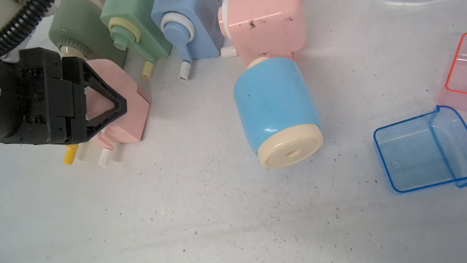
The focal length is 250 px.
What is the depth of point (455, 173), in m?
0.20
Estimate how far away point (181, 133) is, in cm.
29.9
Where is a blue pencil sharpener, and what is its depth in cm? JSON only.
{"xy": [186, 3], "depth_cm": 24.8}
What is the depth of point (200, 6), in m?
0.26
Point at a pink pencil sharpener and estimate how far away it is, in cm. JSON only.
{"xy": [260, 16], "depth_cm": 21.0}
